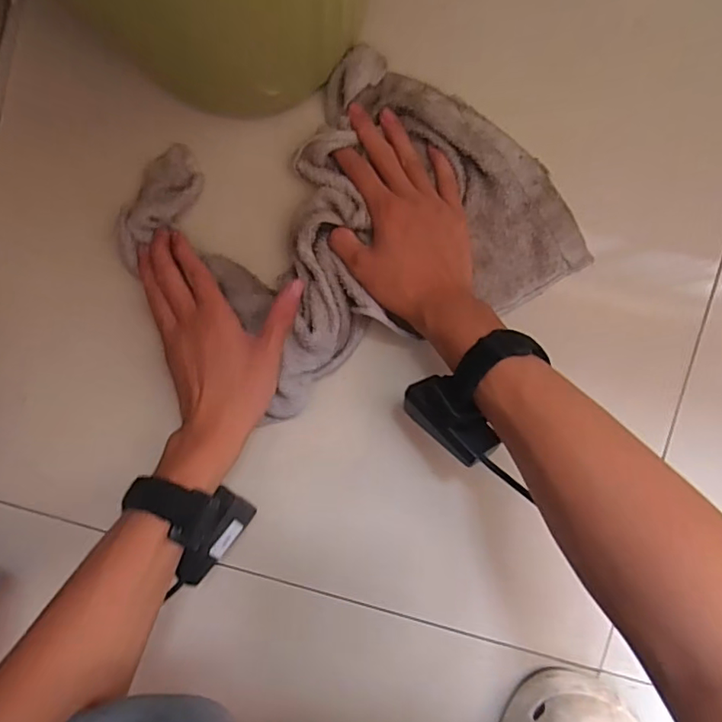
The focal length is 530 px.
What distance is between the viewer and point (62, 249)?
44.9 centimetres

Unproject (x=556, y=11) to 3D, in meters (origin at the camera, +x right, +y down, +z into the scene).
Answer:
(0.199, -0.355, 0.542)

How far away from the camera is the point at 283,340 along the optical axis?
1.295 feet

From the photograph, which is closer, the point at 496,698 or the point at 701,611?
the point at 701,611

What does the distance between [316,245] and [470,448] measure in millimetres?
187

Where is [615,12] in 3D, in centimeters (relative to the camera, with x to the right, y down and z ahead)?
(23.9, -32.7, 50.1)

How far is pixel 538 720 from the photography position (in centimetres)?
41.7

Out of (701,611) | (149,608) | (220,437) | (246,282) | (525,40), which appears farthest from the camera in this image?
(525,40)

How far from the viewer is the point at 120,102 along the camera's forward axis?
1.436ft

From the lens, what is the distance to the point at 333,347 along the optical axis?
408 mm

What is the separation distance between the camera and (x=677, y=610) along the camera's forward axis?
22.0cm

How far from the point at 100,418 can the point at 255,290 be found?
176 mm

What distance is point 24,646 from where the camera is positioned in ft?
0.935

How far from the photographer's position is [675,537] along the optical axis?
0.233 m

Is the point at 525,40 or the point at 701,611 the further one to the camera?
the point at 525,40

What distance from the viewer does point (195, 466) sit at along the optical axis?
359mm

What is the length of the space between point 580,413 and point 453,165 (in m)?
0.219

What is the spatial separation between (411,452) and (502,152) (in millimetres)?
249

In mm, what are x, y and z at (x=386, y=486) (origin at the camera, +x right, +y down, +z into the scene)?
(22, 106, 453)

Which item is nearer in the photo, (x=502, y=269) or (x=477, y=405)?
(x=477, y=405)

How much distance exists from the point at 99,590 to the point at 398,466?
236 millimetres

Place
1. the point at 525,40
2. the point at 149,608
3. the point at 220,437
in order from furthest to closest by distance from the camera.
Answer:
the point at 525,40, the point at 220,437, the point at 149,608

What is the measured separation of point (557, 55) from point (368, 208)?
0.338m
